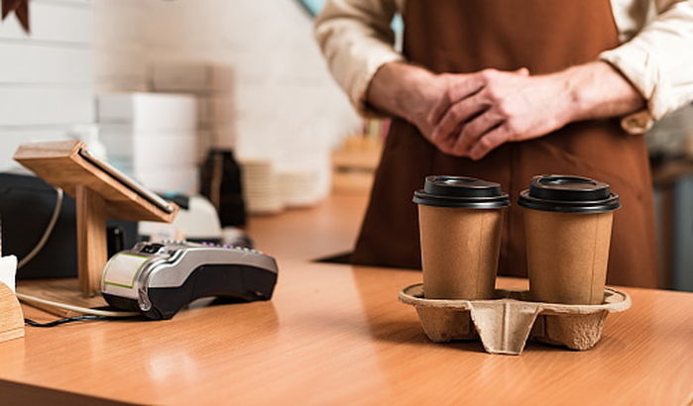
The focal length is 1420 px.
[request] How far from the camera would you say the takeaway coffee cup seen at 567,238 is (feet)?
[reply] 4.2 feet
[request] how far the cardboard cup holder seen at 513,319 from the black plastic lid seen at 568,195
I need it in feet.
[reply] 0.4 feet
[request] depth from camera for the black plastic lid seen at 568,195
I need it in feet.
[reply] 4.2 feet
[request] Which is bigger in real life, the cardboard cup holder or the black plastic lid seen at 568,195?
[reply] The cardboard cup holder
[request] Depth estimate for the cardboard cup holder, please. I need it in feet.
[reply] 4.3 feet
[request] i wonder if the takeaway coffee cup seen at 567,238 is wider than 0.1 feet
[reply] Yes
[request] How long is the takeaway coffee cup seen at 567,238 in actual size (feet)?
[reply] 0.4 feet
